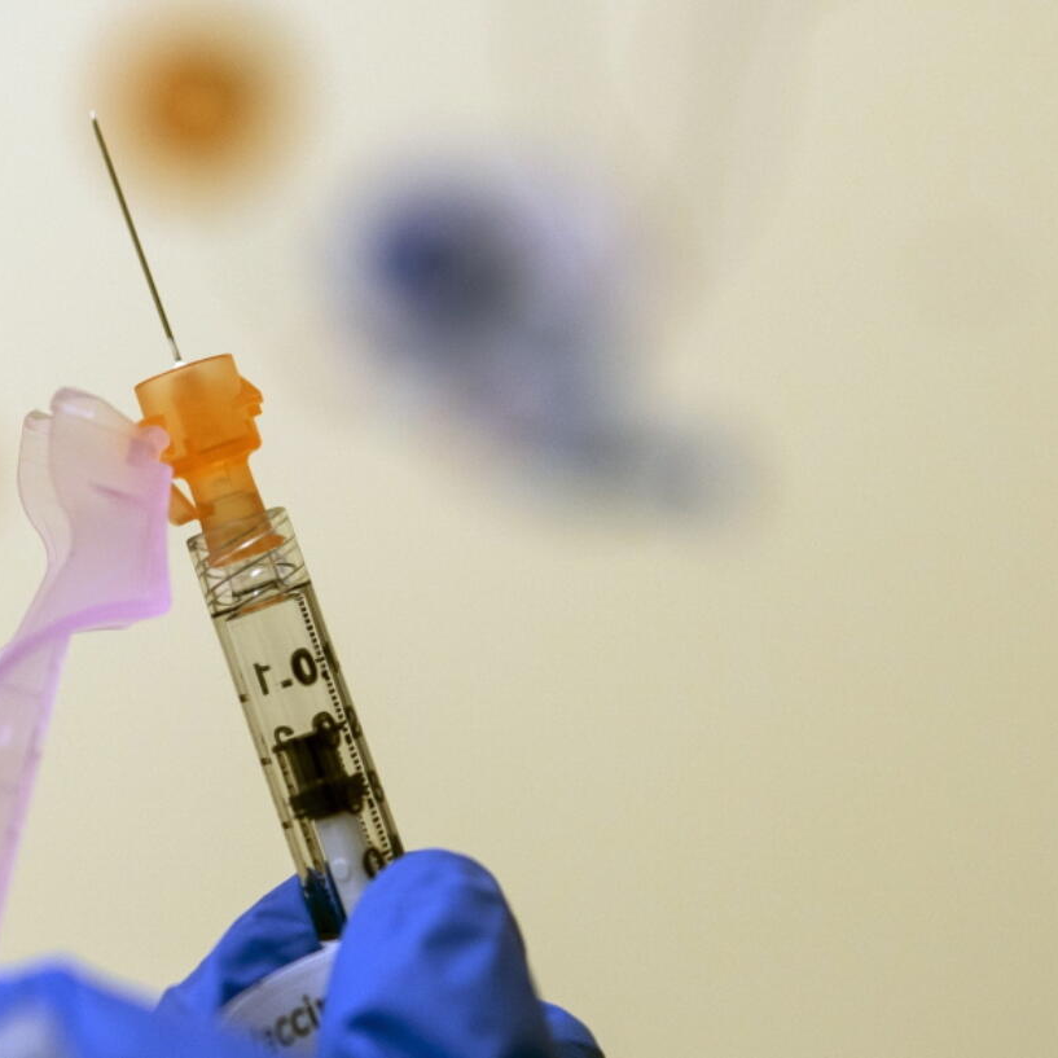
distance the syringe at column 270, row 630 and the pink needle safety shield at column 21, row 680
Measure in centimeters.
3.1 cm
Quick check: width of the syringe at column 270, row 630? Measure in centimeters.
0.9 cm
